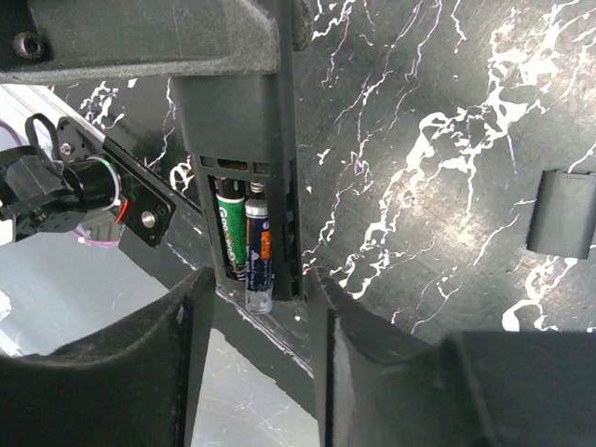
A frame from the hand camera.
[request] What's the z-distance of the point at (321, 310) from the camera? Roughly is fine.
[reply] Roughly 10 cm
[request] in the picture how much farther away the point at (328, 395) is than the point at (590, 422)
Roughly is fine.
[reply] Roughly 5 cm
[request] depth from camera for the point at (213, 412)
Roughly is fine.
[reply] Roughly 54 cm
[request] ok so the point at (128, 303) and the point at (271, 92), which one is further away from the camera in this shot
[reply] The point at (128, 303)
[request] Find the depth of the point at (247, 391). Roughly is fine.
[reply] Roughly 50 cm
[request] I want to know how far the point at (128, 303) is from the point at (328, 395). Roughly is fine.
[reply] Roughly 54 cm
